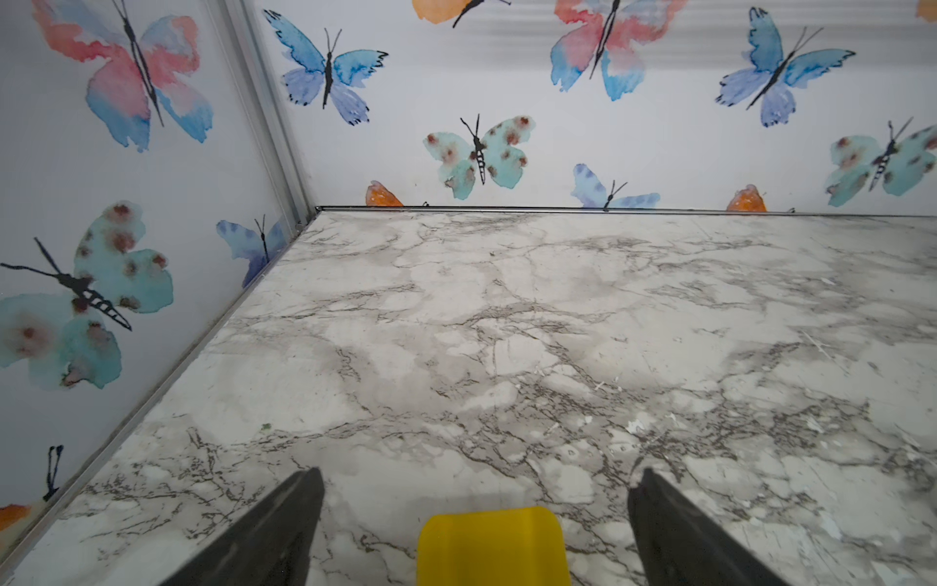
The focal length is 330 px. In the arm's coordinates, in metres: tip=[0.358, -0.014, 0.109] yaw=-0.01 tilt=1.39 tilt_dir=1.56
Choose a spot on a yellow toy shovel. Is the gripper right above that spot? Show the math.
Yellow toy shovel: at (492, 548)
Going straight down, the gripper lands at: (472, 580)
Offset right in the image: about 0.010 m
Offset up in the image: about 0.011 m
Image right, in the arm's axes = (cos(yaw), sin(yaw)) = (cos(-0.01), sin(-0.01)) = (1.000, -0.010)
Image up, in the arm's axes = (-sin(yaw), cos(yaw)) = (0.010, 1.000)
Move = offset right * image right + offset up * image up = 0.010 * (1.000, -0.010) + 0.011 * (0.010, 1.000) = (0.010, 0.011) m
Goal = tip + move = (0.358, -0.014) + (0.010, 0.011) = (0.368, -0.003) m
Length of the move = sqrt(0.010^2 + 0.011^2) = 0.015 m
Lined up (within 0.02 m)? 0.015 < 0.02, so yes
